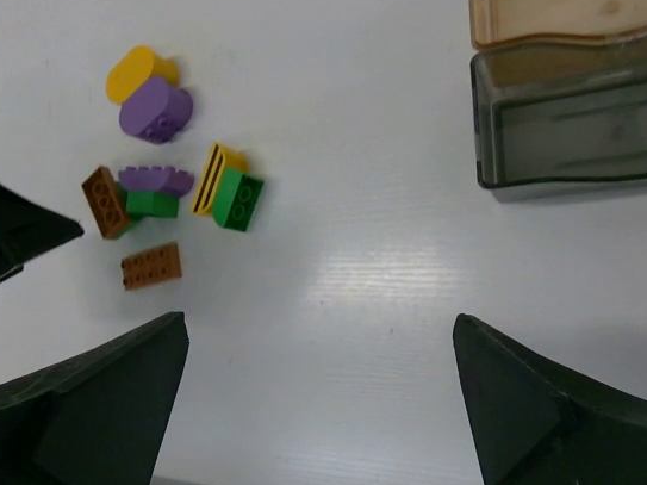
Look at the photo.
If the hand sits mid-frame, which side of it, right or left, has less room to spare because of the orange-brown brick at pixel (150, 267)?
Left
To push the orange-brown brick at pixel (150, 267) toward the gripper, which side of it should your hand go on, right or left, as seen from the camera?
Left
